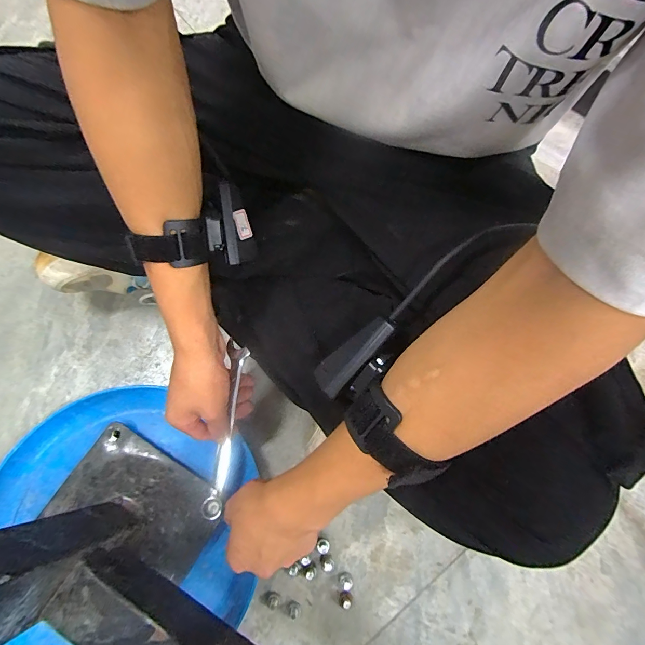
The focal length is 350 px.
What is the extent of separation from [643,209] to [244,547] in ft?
1.060

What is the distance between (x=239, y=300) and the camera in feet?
1.225

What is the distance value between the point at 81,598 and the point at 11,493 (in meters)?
0.208

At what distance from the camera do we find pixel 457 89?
191 mm

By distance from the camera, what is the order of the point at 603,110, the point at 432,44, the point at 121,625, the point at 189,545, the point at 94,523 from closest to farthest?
the point at 603,110 < the point at 432,44 < the point at 121,625 < the point at 94,523 < the point at 189,545

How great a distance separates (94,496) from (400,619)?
13.42 inches

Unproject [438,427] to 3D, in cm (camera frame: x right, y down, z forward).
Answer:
(6.2, 5.6, 18.8)

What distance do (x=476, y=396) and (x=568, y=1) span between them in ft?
0.552

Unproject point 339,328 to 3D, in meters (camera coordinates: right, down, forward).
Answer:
(0.014, 0.005, 0.287)

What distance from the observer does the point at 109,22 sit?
0.651 ft

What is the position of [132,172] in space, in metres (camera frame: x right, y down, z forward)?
(-0.125, -0.099, 0.233)

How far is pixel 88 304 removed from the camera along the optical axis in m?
0.465

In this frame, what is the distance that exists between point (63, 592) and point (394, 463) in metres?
0.258

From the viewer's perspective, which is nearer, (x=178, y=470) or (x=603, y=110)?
(x=603, y=110)

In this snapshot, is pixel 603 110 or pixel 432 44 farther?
pixel 432 44

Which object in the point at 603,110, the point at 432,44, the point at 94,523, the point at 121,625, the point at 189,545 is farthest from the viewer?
the point at 189,545

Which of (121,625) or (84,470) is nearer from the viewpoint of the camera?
(121,625)

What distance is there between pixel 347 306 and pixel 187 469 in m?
0.265

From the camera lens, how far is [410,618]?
0.367 metres

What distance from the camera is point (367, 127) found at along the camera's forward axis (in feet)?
0.813

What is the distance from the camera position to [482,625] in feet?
1.196

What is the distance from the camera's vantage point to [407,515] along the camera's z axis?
1.310 feet

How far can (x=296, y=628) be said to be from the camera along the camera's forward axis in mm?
361
